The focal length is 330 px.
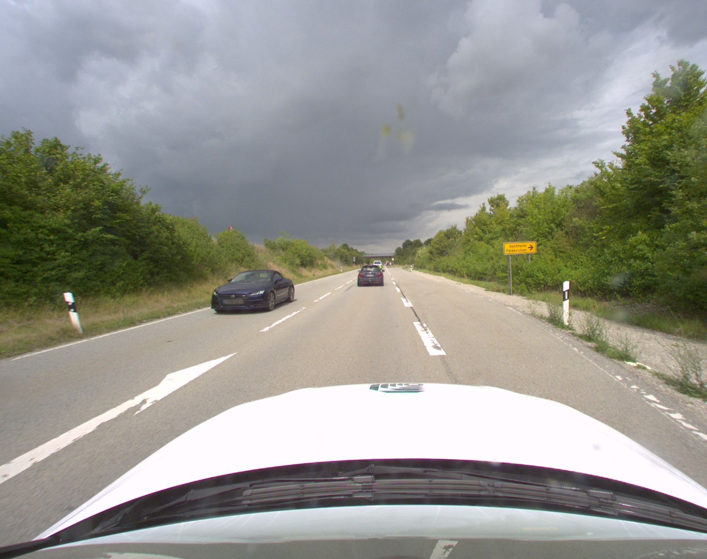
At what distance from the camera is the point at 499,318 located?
8388mm

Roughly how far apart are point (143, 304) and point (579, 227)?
20397 mm

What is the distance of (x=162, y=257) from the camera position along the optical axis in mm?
17459

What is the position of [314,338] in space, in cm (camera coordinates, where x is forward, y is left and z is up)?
(706, 75, -118)

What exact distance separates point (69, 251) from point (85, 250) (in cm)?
95

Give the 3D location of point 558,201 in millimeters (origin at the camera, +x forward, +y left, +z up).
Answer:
(18493, -12552, 4668)

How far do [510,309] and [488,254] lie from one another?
20134mm

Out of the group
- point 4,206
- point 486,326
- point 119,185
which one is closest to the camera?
point 486,326

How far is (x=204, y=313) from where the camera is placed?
455 inches

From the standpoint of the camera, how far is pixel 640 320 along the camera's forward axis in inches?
305

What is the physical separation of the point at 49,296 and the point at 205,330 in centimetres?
738

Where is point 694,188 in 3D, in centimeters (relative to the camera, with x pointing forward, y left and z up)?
(579, -693, 181)

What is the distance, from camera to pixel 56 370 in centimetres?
572

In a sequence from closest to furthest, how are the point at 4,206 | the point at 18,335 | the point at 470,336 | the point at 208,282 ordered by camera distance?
the point at 470,336, the point at 18,335, the point at 4,206, the point at 208,282

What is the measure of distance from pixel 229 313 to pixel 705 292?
42.6 feet

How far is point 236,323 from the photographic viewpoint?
940 cm

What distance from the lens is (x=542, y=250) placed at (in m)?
17.7

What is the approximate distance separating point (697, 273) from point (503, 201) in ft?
95.8

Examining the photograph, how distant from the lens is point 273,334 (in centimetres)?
767

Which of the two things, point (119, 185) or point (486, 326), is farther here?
point (119, 185)

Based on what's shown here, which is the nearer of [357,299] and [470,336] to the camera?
[470,336]

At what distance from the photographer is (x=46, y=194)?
42.4 ft
